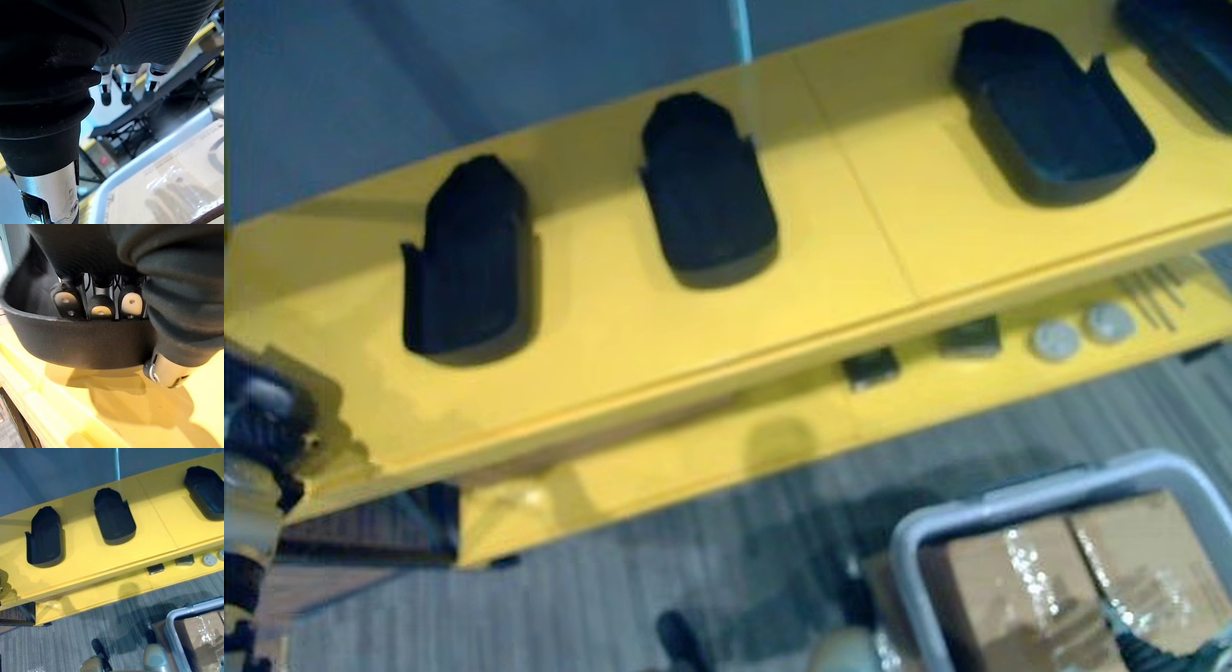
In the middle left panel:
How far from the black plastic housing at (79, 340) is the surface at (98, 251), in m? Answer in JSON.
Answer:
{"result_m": 0.053}
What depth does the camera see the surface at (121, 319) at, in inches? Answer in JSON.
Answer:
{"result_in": 3.7}
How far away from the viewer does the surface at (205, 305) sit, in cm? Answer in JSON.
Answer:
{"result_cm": 4.9}
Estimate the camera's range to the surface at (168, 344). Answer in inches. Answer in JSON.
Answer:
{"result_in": 2.8}
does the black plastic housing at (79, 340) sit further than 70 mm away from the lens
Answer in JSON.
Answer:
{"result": true}
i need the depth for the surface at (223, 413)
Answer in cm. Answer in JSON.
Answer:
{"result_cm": 10.4}
